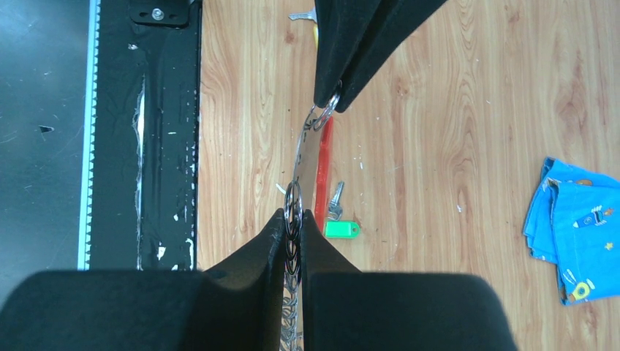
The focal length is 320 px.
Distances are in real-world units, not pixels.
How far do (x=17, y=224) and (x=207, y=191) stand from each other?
0.693 ft

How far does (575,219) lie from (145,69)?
0.62 metres

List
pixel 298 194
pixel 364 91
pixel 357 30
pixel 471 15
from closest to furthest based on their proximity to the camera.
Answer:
pixel 357 30 → pixel 298 194 → pixel 364 91 → pixel 471 15

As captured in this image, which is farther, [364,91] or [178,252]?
[364,91]

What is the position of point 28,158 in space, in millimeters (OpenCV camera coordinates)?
(-324, -18, 362)

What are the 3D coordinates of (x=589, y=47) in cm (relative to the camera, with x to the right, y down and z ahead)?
(44.9, -20.0, 49.6)

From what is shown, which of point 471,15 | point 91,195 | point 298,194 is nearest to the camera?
point 298,194

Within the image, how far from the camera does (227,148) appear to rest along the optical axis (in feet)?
1.31

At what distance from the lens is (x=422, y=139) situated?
0.44 metres

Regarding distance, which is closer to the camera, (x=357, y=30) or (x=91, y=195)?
(x=357, y=30)

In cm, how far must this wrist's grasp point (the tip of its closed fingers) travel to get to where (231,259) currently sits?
6.5

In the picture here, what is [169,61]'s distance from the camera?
0.40m

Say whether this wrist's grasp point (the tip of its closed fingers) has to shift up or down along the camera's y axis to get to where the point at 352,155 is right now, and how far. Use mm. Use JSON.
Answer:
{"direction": "up", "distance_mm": 44}

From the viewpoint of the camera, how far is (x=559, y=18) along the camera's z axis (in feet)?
1.62

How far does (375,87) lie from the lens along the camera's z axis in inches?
17.19

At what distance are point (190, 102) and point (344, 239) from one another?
26.5 cm

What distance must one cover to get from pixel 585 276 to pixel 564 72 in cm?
30.8

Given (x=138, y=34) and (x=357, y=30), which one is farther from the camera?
(x=138, y=34)

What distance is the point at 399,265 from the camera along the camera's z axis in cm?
41.9

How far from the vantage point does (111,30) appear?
388 mm

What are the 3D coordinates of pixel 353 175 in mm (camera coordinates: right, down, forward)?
(62, 3, 421)

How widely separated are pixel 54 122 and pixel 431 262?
50.7cm

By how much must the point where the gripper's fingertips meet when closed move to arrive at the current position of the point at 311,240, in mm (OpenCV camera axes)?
(7, 2, -49)

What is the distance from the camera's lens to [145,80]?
15.32 inches

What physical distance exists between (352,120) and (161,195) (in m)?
0.26

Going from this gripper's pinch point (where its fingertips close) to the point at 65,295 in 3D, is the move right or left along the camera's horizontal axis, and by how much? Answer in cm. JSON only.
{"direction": "left", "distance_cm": 1.9}

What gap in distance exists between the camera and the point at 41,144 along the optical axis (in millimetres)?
365
